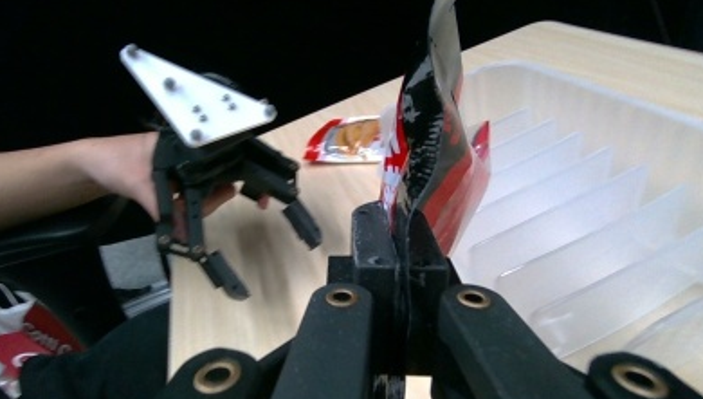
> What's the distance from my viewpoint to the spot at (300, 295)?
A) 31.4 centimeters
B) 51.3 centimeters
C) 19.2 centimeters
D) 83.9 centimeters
A
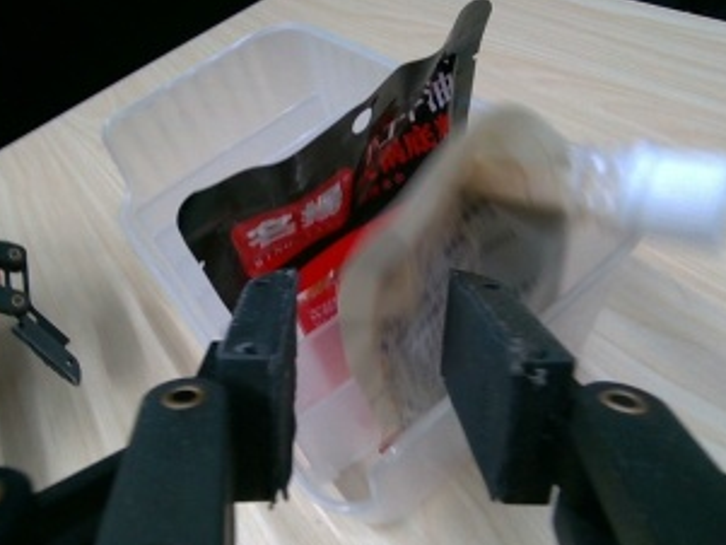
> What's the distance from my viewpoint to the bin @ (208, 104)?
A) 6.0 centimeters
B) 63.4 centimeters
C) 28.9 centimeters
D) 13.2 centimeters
C
